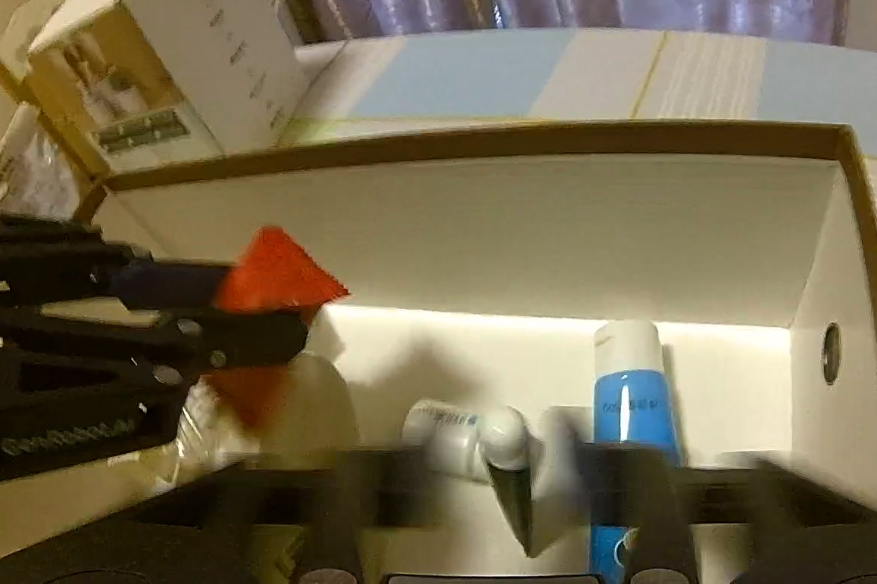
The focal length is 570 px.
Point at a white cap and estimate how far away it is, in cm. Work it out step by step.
Location: (626, 346)
Opposite edges: (594, 350), (661, 344)
Size in pixels = √((661 − 594)² + (350 − 344)²) = 67 px
Actual size ≈ 2.7 cm
Depth = focal length × actual size ÷ size in pixels = 570 × 2.7 ÷ 67 = 23.0 cm
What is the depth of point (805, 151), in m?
0.149
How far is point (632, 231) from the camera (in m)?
0.199
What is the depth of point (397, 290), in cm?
27.3
